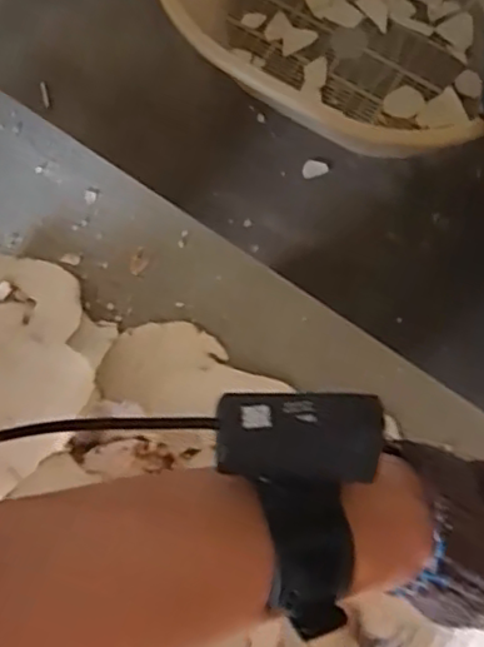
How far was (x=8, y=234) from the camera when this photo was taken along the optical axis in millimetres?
614

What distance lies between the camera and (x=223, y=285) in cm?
59.4

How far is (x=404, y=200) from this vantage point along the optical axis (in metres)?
1.13

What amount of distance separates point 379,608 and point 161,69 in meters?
0.93

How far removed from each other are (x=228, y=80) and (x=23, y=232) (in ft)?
2.15

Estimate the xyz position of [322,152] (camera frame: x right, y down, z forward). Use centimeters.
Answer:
(13.0, -27.9, 113.9)

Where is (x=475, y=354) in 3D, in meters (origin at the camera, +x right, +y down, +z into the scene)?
(0.346, 0.041, 1.077)

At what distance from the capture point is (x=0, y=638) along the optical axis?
0.27 m

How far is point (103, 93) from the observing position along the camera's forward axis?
47.92 inches

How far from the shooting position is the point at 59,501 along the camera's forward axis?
0.32 meters

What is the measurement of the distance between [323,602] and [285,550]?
0.03 meters

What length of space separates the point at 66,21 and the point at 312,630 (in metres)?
1.16

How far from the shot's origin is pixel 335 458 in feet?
1.05

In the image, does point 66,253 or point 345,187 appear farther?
point 345,187

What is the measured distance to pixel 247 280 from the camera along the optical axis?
1.937 feet

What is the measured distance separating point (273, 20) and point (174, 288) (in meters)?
0.73

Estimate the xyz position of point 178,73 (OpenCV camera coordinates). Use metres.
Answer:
(-0.109, -0.425, 1.180)

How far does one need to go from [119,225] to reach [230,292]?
0.11 metres

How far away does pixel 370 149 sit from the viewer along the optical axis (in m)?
1.12
